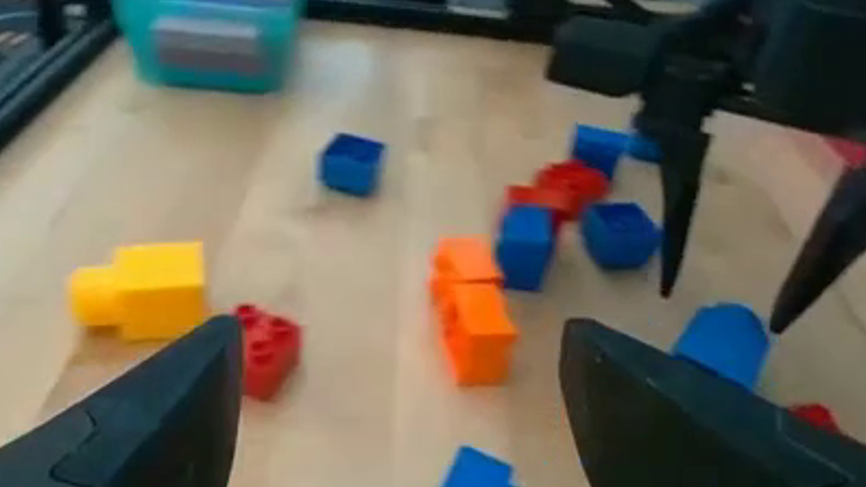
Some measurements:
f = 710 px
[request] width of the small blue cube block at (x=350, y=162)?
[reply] roughly 1.4 in
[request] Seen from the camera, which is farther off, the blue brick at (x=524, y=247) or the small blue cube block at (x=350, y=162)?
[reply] the small blue cube block
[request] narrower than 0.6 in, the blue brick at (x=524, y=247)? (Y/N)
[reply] N
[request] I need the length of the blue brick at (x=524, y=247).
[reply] roughly 1.7 in
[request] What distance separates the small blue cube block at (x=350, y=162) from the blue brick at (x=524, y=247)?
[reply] roughly 4.6 in
